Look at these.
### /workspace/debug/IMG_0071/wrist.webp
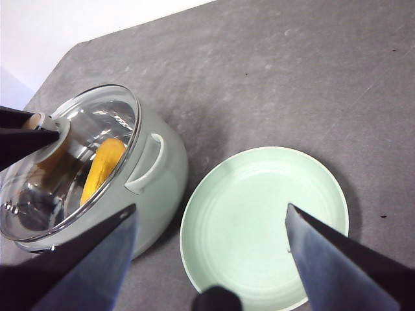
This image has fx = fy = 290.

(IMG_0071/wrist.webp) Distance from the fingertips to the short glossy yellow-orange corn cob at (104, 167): thirty-three centimetres.
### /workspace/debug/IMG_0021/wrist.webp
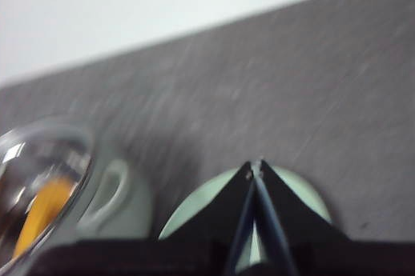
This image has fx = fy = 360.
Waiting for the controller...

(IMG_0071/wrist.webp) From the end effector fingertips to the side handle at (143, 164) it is twenty-three centimetres.
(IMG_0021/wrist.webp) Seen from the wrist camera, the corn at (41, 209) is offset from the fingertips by twenty-five centimetres to the left.
